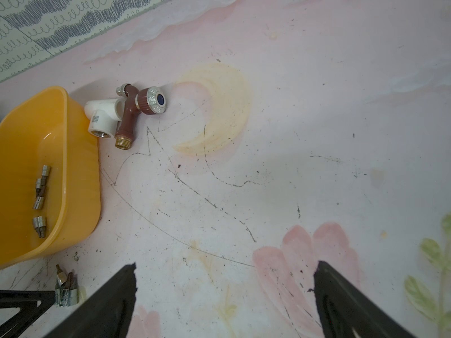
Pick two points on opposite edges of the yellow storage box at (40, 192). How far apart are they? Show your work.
Actual size ≈ 24.5 cm
Edges: (35, 257), (50, 87)
Size in the image = √((50 - 35)² + (257 - 87)²) = 171 px
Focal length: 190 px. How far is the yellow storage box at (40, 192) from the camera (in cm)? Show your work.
Distance = focal length × actual size / size in the image = 190 × 24.5 / 171 = 27.2 cm
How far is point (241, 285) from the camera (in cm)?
21.0
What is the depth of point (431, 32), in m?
0.224
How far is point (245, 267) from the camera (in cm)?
21.3
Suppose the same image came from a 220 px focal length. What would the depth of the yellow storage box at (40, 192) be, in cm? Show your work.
Distance = focal length × actual size / size in the image = 220 × 24.5 / 171 = 31.5 cm
